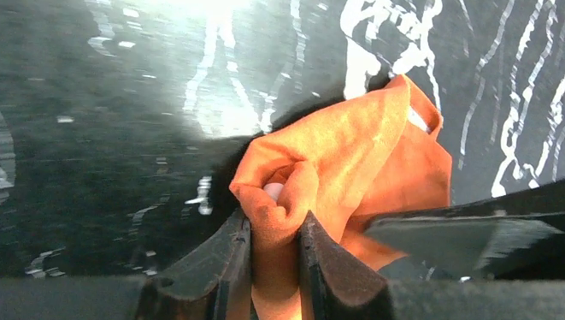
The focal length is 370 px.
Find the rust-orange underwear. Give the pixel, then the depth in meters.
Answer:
(354,151), 0.151 meters

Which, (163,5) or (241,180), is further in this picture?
(241,180)

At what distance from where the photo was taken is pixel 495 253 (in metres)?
0.16

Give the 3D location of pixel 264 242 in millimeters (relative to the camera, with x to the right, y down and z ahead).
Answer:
(-6, 28, 126)

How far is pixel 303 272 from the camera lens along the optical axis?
11.5 cm

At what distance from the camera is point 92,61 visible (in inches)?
4.36

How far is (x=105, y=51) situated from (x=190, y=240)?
76mm

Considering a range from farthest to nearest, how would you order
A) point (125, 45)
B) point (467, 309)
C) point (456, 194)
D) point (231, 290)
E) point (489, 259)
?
1. point (456, 194)
2. point (489, 259)
3. point (125, 45)
4. point (231, 290)
5. point (467, 309)

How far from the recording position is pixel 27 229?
116 mm

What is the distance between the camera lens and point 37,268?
0.12m

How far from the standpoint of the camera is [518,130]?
0.24m

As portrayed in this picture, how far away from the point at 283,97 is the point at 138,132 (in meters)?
0.06

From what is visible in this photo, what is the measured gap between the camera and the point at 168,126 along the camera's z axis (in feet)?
0.42

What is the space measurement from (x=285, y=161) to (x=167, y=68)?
54mm

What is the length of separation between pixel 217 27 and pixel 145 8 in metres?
0.02

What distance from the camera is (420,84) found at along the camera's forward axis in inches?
7.22

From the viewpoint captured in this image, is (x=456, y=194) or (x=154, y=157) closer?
(x=154, y=157)

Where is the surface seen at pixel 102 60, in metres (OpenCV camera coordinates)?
(-0.054, -0.030, 0.112)
